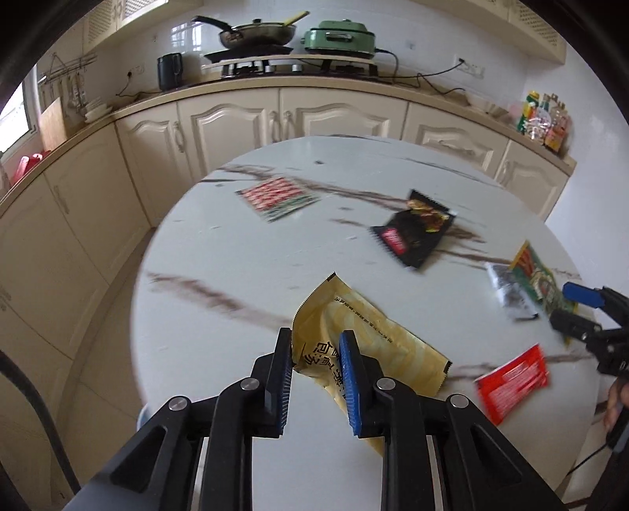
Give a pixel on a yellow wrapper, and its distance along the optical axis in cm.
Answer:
[362, 326], 13.0 cm

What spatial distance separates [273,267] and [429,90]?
4.318 feet

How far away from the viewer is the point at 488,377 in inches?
4.99

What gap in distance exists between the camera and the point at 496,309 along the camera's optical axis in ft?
0.544

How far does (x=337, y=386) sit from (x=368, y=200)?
0.199m

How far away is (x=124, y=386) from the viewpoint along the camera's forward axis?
2.275ft

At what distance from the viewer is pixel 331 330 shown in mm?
126

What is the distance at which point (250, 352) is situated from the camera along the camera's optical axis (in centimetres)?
14.2

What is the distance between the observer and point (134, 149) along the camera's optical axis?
801 millimetres

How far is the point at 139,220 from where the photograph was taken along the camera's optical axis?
3.518 ft

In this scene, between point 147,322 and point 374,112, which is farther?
point 374,112

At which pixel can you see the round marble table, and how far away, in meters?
[235, 256], 0.193 meters

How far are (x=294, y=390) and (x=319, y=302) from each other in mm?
53

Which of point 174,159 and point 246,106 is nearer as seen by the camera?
point 246,106

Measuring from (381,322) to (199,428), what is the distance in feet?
0.352

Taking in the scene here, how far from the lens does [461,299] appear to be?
172 mm

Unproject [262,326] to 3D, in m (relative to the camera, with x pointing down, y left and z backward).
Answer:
(0.034, 0.032, -0.154)

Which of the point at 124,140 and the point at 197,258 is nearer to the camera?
the point at 197,258

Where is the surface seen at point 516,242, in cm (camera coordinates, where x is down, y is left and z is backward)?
(-3.8, -25.7, -22.9)
